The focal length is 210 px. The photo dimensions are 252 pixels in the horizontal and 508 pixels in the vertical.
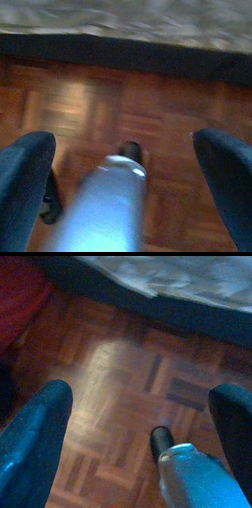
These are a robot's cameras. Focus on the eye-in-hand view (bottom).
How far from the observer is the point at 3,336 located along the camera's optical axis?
23.47 inches

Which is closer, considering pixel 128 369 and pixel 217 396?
pixel 217 396

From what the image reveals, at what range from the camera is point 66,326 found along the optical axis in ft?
2.146

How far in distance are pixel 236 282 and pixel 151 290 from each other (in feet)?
0.531

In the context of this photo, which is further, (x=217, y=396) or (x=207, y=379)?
(x=207, y=379)

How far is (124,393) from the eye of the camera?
0.635 meters

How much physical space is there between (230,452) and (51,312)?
2.243 feet

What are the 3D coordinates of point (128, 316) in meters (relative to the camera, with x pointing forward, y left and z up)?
(0.647, -0.009, 0.200)

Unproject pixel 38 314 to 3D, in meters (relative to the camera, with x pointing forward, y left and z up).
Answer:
(0.657, 0.276, 0.211)

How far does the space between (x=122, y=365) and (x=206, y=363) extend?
0.827 feet

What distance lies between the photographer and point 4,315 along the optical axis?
1.808 ft

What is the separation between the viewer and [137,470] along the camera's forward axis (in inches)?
24.25

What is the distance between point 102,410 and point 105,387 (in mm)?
73

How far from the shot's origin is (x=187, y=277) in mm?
380

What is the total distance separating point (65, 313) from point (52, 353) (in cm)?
13.4

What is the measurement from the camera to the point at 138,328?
643 mm

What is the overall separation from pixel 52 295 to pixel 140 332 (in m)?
0.299

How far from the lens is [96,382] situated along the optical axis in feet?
2.101

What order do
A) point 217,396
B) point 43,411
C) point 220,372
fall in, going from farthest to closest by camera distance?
point 220,372 > point 217,396 > point 43,411

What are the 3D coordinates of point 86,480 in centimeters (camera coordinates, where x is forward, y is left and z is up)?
(62.5, 11.8, -29.4)

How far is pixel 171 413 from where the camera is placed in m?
0.625

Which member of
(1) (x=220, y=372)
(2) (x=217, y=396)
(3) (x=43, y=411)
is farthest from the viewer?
(1) (x=220, y=372)

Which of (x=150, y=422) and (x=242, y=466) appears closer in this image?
(x=242, y=466)
